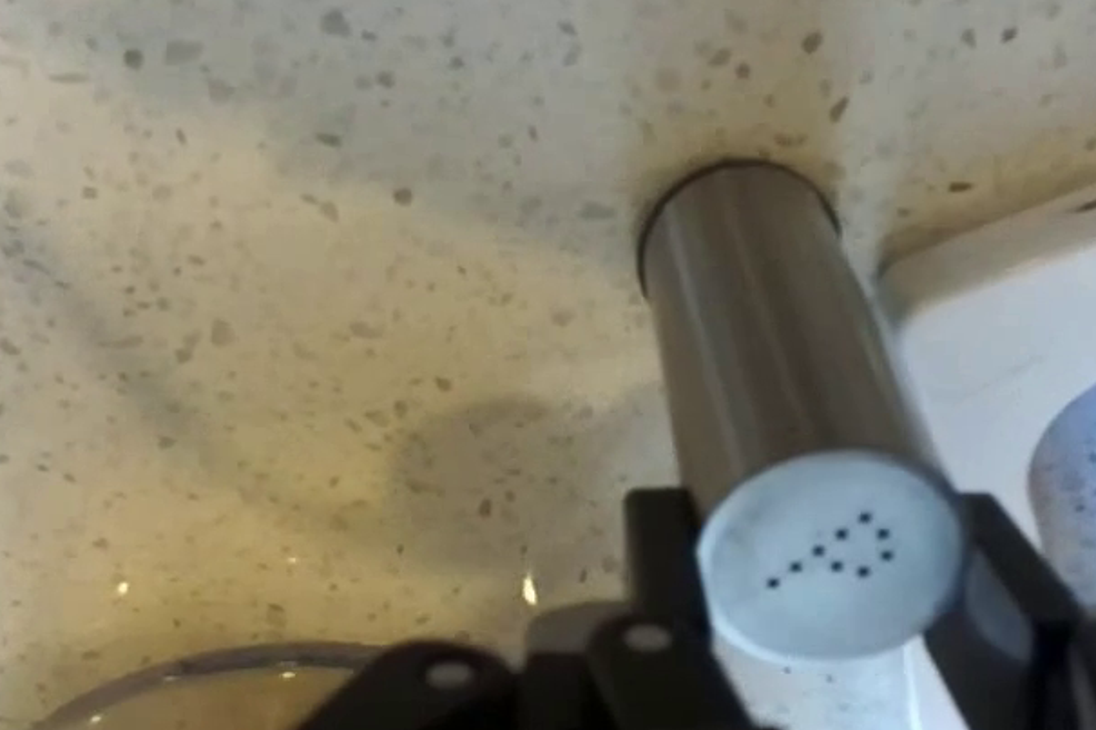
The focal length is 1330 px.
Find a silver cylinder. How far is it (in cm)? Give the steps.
Location: (765, 319)
Edge pixels: (672, 434), (901, 387)
Span in the image = sqrt((901 - 672)^2 + (434 - 387)^2) = 234 px
Real span: about 2.9 cm
Depth = focal length * real span / span in the image = 1330 * 2.9 / 234 = 16.5 cm
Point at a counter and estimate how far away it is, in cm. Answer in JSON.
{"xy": [212, 11], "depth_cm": 19.5}
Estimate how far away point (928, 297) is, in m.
0.212
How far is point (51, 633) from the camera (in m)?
0.255
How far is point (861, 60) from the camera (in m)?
0.207
